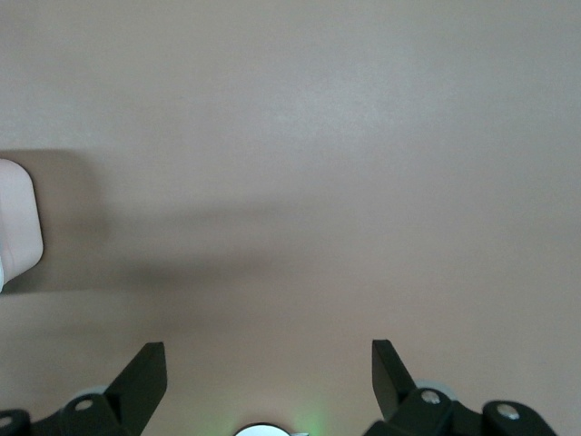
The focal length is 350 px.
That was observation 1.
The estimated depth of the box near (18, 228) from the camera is 21.3in.
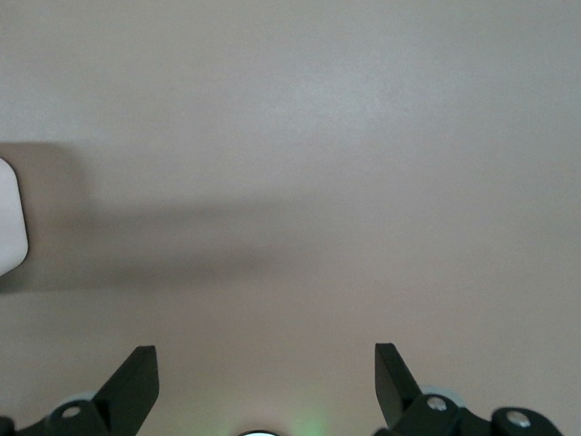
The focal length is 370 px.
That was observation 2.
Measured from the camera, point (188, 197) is 24.4in away.
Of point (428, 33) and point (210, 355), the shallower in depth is point (428, 33).
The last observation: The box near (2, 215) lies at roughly 21.4in from the camera.
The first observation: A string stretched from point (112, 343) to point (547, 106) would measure 35.3in.
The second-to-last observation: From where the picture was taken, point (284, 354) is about 26.7in away.
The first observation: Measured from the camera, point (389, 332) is 26.5in away.
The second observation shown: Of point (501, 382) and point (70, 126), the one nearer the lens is point (70, 126).
